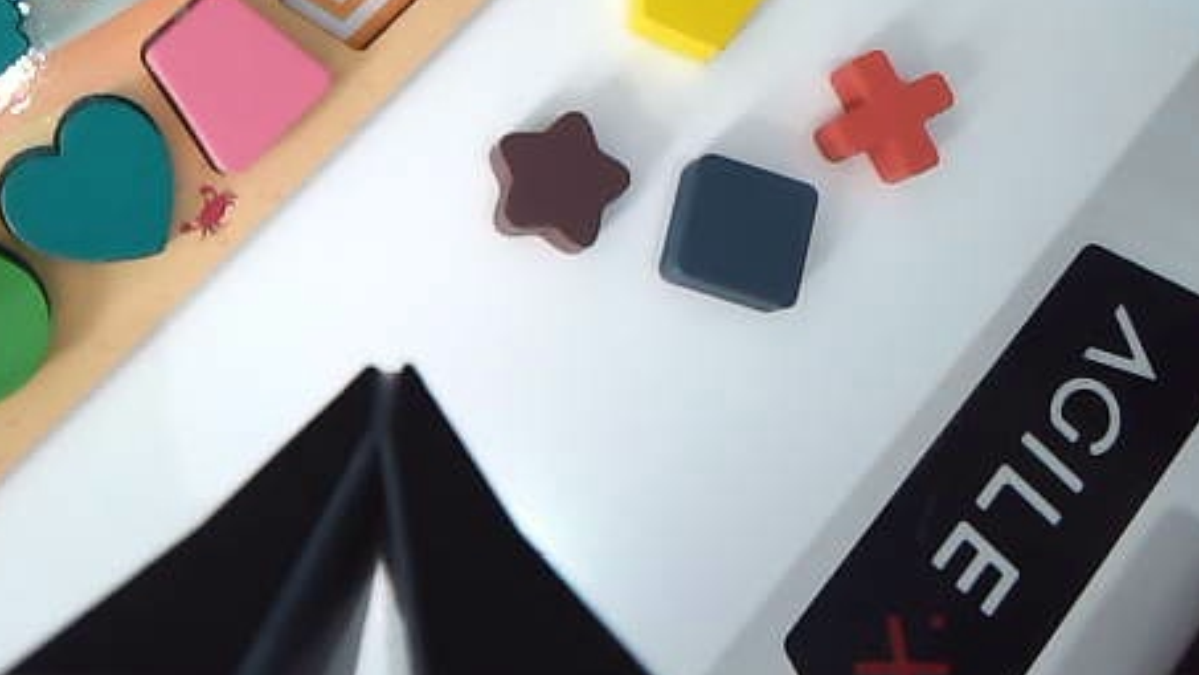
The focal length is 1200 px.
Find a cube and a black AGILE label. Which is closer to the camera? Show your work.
Cube: pixel (739, 234), depth: about 25.5 cm
Black AGILE label: pixel (1025, 498), depth: about 29.8 cm
Comparison: 25.5 < 29.8
Closer to the camera: cube
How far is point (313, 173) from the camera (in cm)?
23.7
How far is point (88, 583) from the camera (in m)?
0.222
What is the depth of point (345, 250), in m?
0.239
